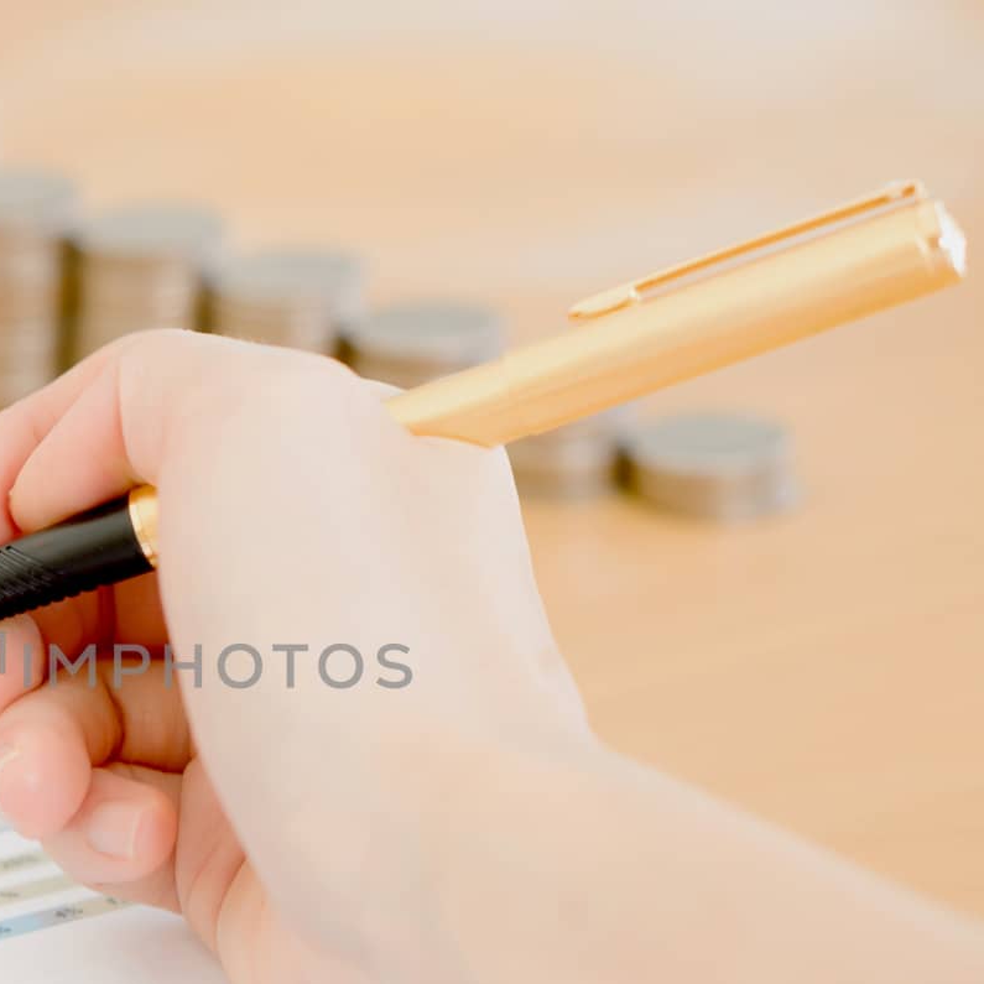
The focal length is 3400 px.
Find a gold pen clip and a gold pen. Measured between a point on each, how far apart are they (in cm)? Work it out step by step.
Gold pen clip: pixel (742, 250), depth ≈ 34.6 cm
Gold pen: pixel (505, 389), depth ≈ 35.5 cm
Offset across the image ≈ 2.7 cm
Depth offset = 35.5 − 34.6 = 0.9 cm
Total distance = √(offset across the image² + depth offset²) = √(2.7² + 0.9²) = 2.8 cm
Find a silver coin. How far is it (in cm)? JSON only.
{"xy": [709, 444], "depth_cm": 52.6}
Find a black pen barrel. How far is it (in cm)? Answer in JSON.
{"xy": [6, 578], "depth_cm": 38.5}
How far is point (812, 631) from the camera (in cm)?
48.1
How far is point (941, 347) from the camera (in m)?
0.573
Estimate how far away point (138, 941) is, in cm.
39.1
